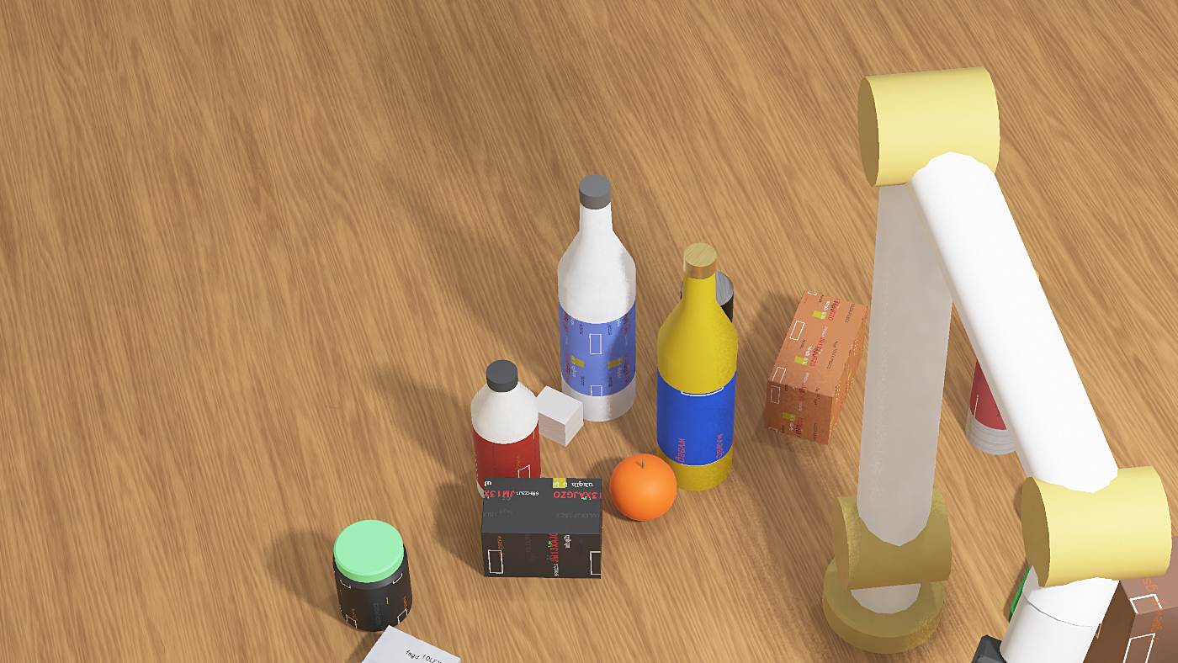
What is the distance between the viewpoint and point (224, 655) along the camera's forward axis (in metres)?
2.213

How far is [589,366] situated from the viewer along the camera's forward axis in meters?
2.333

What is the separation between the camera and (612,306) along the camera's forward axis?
2.270 meters

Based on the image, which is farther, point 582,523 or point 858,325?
point 858,325

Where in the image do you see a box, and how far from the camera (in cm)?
(542, 527), 221.6 cm

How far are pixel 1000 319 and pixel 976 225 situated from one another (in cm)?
7.5

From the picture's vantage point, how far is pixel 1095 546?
5.825ft

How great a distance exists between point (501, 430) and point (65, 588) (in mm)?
451

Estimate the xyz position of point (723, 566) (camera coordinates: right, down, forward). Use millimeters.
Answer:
(130, 228, 2272)

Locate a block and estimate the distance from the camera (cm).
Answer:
(559,416), 235.6 cm

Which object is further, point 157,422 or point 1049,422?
point 157,422

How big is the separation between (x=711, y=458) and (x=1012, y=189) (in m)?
0.546

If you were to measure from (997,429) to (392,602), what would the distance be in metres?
0.624

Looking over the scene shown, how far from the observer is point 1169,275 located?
8.265 ft

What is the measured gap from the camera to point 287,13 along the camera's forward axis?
282.8 centimetres

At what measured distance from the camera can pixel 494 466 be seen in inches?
89.68

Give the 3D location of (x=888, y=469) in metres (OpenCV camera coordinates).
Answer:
(0.262, 0.120, 2.053)

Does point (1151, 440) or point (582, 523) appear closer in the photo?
point (582, 523)

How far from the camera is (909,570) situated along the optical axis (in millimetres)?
2126
